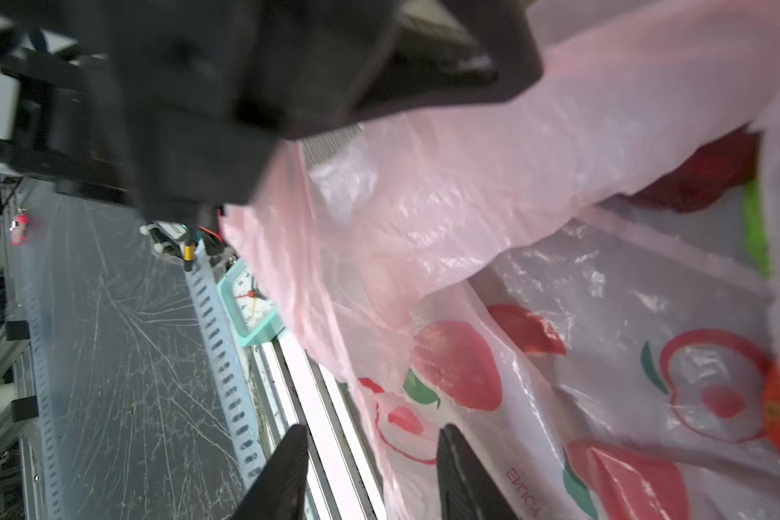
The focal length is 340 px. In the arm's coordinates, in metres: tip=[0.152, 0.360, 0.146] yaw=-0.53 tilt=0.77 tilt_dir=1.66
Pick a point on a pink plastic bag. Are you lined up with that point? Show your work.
Pink plastic bag: pixel (642, 421)
Where the gripper would land, going straight down: (479, 371)
Error right in the picture ≈ 0.076 m
Error up in the picture ≈ -0.018 m
Picture right, in the arm's axes = (cos(yaw), sin(yaw)) = (cos(-0.53), sin(-0.53)) = (0.863, -0.506)
Picture up, in the arm's axes = (-sin(yaw), cos(yaw)) = (0.506, 0.863)
Move = error right × picture right + error up × picture up = 0.076 × (0.863, -0.506) + (-0.018) × (0.506, 0.863) = (0.056, -0.054) m
Goal = tip + move = (0.152, 0.360) + (0.056, -0.054) = (0.208, 0.306) m
Distance to move = √(0.056² + (-0.054)²) = 0.078 m
Lined up (within 0.02 m)? 0.078 ≥ 0.02, so no
